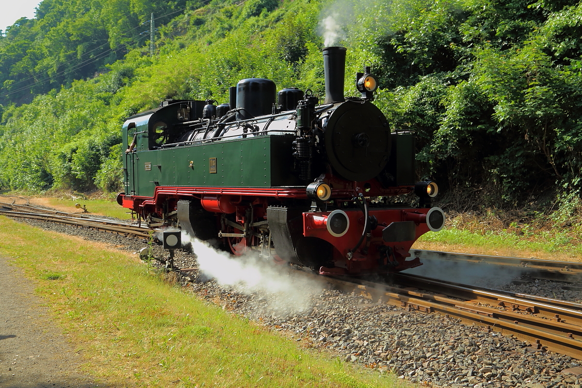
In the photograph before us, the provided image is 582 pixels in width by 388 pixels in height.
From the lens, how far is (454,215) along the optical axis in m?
12.2

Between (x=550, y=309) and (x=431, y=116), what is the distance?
816cm

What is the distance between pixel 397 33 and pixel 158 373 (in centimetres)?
1241

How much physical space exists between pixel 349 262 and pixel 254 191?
1.74m

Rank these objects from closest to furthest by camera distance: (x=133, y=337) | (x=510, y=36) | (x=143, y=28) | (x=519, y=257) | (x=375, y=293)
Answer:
(x=133, y=337) < (x=375, y=293) < (x=519, y=257) < (x=510, y=36) < (x=143, y=28)

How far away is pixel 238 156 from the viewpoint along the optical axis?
7.29 metres

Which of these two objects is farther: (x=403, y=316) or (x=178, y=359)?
(x=403, y=316)

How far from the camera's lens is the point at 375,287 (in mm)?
6098

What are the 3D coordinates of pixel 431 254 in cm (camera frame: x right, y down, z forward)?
(279, 120, 915)

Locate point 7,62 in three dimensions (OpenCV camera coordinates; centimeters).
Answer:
(-4551, -2102, 7400)

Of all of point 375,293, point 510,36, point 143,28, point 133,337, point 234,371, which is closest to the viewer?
point 234,371

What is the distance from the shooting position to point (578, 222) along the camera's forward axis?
973 cm

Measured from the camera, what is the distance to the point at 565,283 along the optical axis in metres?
6.87

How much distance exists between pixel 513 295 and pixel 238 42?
74.2 feet

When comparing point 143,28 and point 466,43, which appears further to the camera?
point 143,28

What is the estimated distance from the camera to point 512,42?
38.4ft

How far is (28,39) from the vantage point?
7988 centimetres

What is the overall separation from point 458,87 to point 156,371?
9829 millimetres

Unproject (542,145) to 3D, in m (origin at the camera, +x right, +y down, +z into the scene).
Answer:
(5.82, -1.11, 10.66)

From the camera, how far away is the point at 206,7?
61.3 metres

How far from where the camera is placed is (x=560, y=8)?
36.0 ft

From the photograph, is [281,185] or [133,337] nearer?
[133,337]

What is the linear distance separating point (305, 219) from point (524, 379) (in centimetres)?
312
